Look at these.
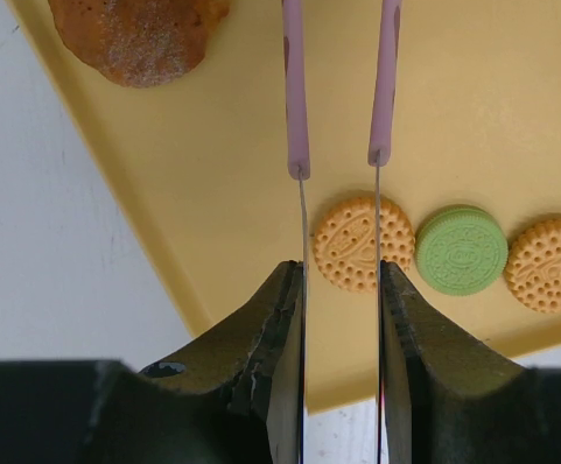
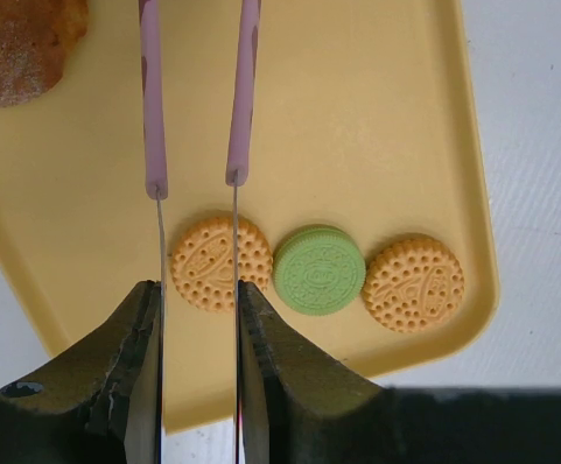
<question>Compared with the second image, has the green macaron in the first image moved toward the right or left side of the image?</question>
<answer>right</answer>
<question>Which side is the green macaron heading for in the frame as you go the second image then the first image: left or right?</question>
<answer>right</answer>
